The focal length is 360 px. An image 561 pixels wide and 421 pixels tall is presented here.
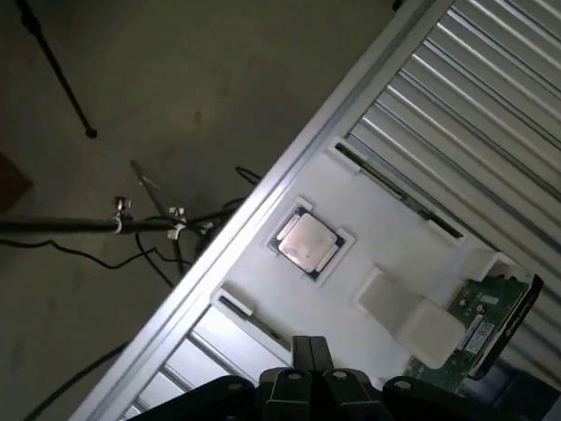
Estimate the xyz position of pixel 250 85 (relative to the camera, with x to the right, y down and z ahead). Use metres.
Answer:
(-0.101, -0.422, 1.221)

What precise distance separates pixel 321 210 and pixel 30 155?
1273mm

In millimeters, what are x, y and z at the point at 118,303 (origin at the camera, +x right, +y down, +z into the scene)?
(-524, 300, 1164)

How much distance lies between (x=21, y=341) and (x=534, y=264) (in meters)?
1.418

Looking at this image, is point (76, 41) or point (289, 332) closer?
point (289, 332)

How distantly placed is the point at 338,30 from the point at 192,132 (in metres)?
0.609

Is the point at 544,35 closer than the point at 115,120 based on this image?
Yes

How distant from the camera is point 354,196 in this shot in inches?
13.00

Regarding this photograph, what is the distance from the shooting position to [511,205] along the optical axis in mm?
337

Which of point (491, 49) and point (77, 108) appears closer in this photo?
point (491, 49)

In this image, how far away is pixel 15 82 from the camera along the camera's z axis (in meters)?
1.245

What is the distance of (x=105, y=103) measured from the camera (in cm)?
123.2

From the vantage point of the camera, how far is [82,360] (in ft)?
3.779

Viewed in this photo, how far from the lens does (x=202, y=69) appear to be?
123.4cm

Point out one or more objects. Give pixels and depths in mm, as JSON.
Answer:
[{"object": "white block", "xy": [420, 326], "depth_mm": 185}, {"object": "ram", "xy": [473, 310], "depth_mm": 284}]

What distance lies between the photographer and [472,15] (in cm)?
35.1

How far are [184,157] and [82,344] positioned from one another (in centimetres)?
69.1

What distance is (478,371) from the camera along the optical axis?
250 mm
